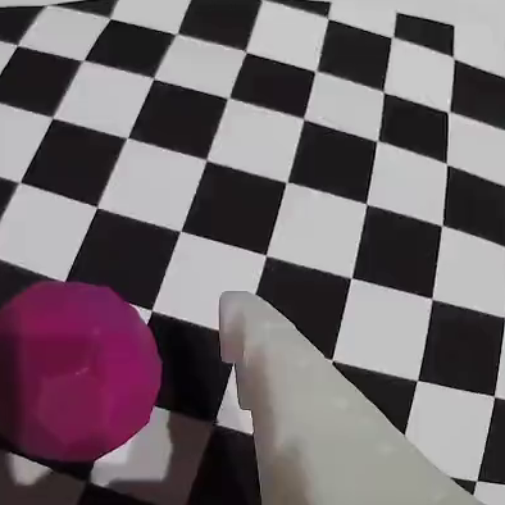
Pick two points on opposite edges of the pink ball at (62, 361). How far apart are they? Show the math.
Real size ≈ 3.1 cm
Edge pixels: (18, 296), (118, 445)
Size in the image = √((118 - 18)² + (445 - 296)²) = 179 px
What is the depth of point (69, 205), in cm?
16.2
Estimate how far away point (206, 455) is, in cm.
13.2
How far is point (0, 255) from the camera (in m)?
0.155
